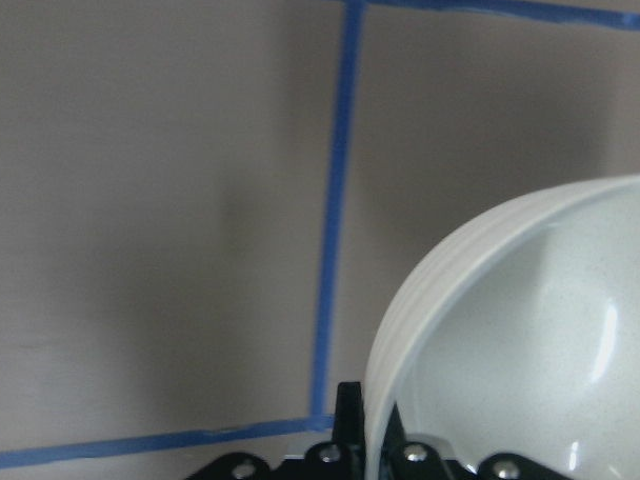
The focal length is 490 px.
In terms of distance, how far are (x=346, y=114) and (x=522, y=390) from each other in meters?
0.152

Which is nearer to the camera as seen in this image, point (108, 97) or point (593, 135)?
point (108, 97)

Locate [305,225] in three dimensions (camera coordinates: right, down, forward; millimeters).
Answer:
(-7, -7, 254)

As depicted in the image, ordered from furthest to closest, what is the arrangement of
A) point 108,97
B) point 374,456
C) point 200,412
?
point 200,412
point 108,97
point 374,456

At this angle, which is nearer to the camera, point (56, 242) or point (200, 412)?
point (56, 242)

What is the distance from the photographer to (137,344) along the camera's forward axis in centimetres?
24.9

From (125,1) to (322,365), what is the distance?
0.675 ft

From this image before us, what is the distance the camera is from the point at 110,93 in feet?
0.711

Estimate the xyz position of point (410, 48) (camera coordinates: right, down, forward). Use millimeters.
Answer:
(45, -96, 244)

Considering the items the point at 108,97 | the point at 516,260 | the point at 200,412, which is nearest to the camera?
the point at 516,260

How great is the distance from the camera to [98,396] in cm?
25.1

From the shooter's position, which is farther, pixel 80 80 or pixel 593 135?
pixel 593 135

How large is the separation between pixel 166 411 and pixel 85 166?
5.24 inches

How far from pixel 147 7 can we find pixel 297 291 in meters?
0.152

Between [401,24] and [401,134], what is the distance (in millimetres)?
53

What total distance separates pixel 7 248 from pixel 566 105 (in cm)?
29.7

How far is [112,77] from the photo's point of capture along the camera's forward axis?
0.215 metres

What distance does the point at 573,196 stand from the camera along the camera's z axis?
0.153 metres

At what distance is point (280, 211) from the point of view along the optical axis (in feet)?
0.816

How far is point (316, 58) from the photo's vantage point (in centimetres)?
23.4

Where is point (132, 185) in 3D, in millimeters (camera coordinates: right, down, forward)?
(-88, -25, 229)

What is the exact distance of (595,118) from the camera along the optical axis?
27.9cm

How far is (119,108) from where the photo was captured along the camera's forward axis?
0.720 ft
